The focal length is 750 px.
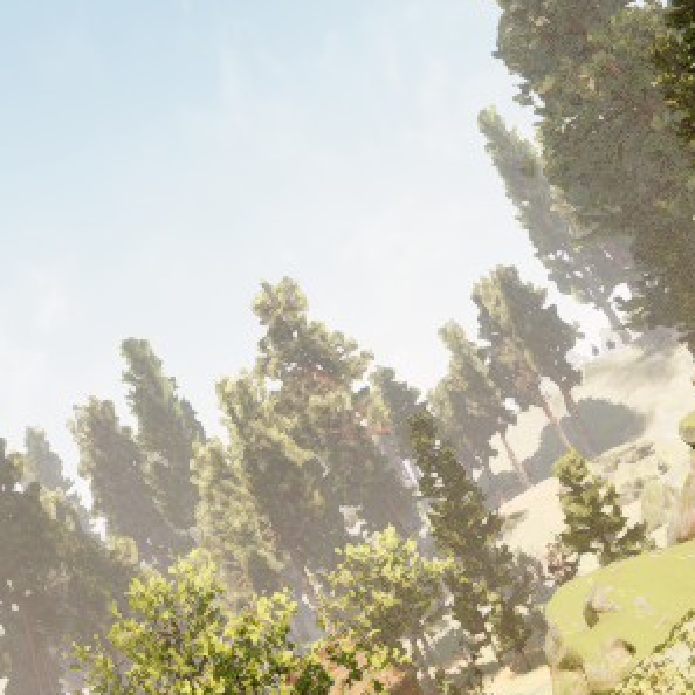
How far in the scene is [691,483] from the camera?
40419 millimetres

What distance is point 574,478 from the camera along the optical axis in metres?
55.8

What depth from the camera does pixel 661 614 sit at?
28755 millimetres

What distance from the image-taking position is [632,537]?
179 feet

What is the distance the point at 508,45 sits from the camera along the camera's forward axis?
78914mm

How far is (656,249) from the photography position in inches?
2896

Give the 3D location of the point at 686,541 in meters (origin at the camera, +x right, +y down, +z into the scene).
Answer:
(17.07, 9.88, 36.85)

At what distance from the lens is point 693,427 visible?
75.4 ft

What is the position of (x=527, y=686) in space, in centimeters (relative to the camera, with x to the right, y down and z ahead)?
(1246, 2355, 5012)

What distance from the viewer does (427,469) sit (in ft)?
238

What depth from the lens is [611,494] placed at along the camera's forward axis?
54657 millimetres
